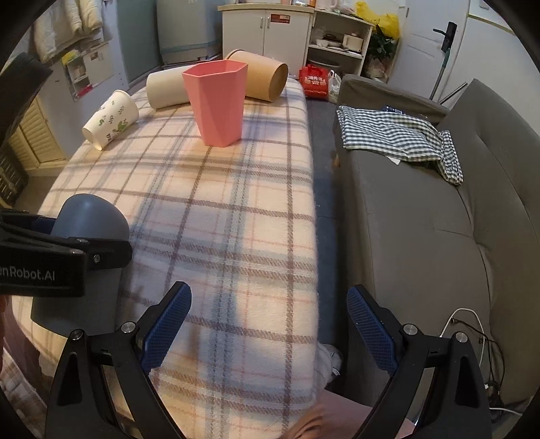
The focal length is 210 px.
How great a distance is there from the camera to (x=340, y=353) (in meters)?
0.479

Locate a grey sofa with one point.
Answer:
[455, 219]

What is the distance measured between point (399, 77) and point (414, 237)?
1.661 metres

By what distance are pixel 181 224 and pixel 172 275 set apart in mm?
47

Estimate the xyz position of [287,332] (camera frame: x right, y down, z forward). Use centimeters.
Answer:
(1.2, 7.3, 13.2)

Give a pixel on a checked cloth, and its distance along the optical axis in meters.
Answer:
(398, 135), 0.599 meters

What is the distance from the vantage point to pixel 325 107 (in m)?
1.368

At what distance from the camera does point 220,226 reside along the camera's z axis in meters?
0.173

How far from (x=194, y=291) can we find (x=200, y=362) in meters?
0.054

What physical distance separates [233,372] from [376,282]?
357 millimetres

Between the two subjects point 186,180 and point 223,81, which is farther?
point 186,180

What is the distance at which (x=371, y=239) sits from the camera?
0.430 metres

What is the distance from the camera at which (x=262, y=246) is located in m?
0.166

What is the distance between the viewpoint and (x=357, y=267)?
1.482 feet

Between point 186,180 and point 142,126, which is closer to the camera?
point 186,180

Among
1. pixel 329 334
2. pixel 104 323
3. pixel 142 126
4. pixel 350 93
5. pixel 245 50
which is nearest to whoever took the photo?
pixel 104 323

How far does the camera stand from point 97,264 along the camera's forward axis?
0.091m

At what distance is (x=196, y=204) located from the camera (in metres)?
0.184

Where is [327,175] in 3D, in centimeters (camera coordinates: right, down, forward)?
(27.2, -24.3, 94.5)
